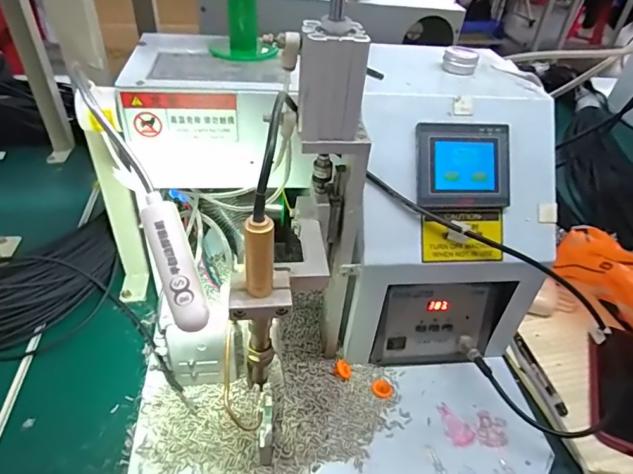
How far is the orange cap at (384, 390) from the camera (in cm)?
47.8
